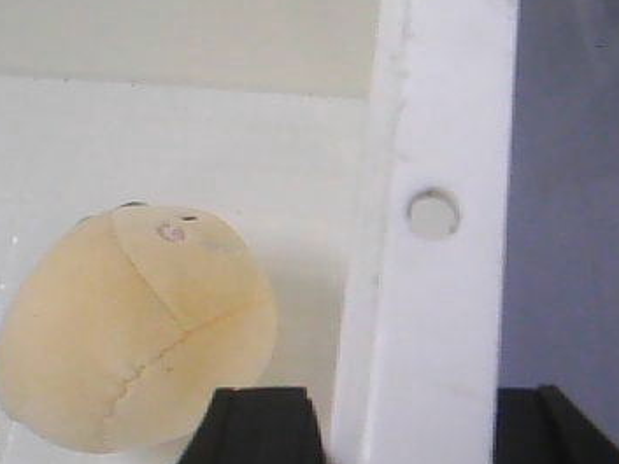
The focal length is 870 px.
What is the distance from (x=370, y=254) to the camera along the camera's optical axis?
0.10m

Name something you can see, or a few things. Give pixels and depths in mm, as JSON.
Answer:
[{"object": "pale yellow-orange fruit", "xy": [134, 331], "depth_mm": 272}]

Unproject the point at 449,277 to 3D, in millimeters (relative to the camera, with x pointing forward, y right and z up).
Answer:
(94, 15, -5)

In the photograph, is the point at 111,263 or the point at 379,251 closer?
the point at 379,251

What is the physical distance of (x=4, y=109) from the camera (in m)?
0.35

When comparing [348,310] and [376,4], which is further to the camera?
[376,4]

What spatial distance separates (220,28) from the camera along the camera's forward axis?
0.981 ft

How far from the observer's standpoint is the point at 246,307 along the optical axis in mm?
290

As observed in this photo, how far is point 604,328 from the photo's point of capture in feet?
4.02

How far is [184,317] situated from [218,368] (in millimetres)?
21

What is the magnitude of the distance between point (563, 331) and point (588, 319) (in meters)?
0.04

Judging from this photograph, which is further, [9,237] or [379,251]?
[9,237]

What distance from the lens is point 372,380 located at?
0.298 ft

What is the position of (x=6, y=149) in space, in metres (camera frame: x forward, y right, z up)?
(0.347, -0.116, 0.032)

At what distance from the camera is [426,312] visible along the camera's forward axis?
3.65 inches

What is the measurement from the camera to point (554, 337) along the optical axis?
1245 mm
